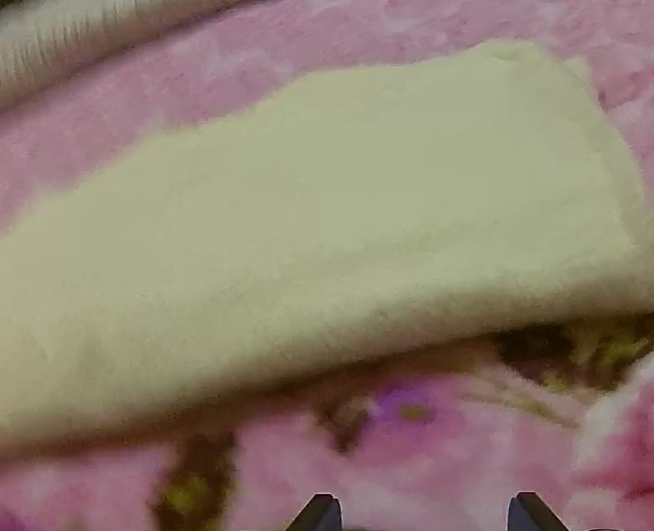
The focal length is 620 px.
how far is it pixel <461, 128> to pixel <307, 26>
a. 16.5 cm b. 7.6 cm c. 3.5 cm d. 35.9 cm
d
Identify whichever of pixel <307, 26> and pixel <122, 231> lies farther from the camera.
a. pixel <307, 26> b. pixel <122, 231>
a
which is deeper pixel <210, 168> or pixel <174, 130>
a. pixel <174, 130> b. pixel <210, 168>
a
